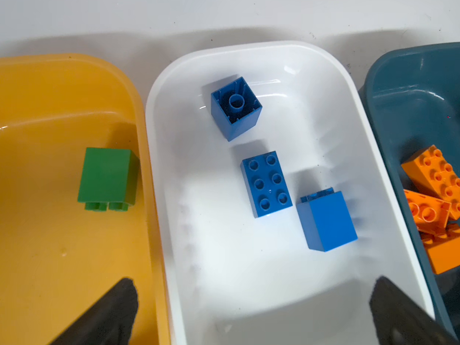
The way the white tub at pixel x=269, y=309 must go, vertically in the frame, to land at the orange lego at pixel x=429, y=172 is up.
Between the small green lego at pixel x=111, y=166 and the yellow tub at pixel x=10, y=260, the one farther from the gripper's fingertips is the yellow tub.
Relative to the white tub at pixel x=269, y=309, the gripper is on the left.
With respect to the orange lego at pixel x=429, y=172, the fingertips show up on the left side of the frame.
